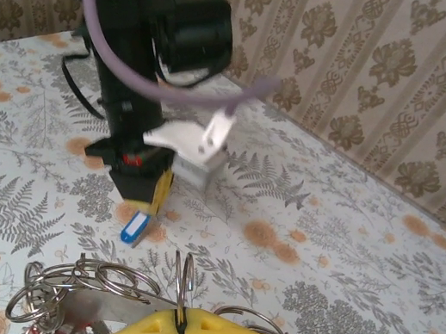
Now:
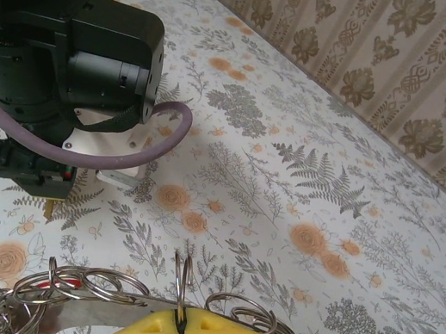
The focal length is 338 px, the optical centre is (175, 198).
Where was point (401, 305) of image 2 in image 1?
[347, 279]
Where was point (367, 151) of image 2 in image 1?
[302, 150]
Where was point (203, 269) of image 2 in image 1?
[168, 273]
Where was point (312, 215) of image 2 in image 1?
[261, 212]
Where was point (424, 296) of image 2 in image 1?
[364, 268]
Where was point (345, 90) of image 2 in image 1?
[277, 98]
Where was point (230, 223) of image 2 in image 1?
[187, 229]
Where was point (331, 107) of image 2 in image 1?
[266, 114]
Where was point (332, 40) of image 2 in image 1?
[259, 55]
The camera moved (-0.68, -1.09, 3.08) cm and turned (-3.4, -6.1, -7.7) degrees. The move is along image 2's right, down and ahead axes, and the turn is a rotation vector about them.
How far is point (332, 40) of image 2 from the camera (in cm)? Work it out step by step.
Match in image 1: (259, 55)
Lens distortion: small
Without the rotation = (259, 55) rotated by (3.4, 6.1, 7.7) degrees = (323, 41)
Shift in x = 323 - 332 = -9 px, too small to triangulate
Estimated depth ≈ 62.1 cm
